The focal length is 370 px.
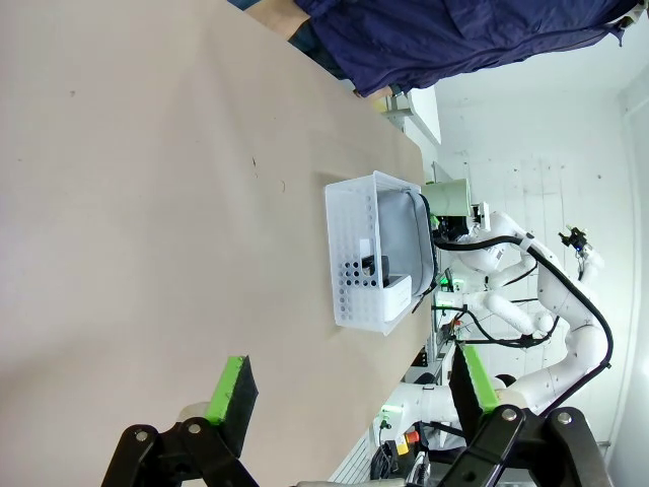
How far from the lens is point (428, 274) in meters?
0.640

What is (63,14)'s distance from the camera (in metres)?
0.152

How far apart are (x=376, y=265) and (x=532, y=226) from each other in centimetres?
331.1

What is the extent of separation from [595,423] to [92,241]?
14.718 feet

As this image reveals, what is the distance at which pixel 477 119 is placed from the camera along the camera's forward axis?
10.675 ft

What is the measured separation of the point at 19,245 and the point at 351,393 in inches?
19.59

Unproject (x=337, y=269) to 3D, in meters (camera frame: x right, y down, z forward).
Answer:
(0.007, 0.009, 0.497)

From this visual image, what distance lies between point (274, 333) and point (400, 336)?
48.3 centimetres

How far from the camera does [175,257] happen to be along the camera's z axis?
0.261m

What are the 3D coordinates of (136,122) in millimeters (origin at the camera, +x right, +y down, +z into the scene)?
(-140, -101, 223)

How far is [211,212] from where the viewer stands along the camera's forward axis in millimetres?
297

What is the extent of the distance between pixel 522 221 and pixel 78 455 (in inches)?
144.60

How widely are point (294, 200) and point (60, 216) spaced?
10.81 inches

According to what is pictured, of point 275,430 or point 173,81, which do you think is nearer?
point 173,81

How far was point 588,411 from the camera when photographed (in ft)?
9.919

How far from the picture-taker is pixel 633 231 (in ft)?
8.865

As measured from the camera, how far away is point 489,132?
322.7 cm

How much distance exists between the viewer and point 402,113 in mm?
1349

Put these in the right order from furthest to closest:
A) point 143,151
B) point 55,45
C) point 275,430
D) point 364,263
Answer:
1. point 364,263
2. point 275,430
3. point 143,151
4. point 55,45

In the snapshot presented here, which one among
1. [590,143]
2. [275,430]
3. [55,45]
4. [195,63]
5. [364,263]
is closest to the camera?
[55,45]

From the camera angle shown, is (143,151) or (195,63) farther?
(195,63)

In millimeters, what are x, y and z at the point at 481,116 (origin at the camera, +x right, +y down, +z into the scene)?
(1481, -1456, 3234)

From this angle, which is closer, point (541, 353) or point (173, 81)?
point (173, 81)
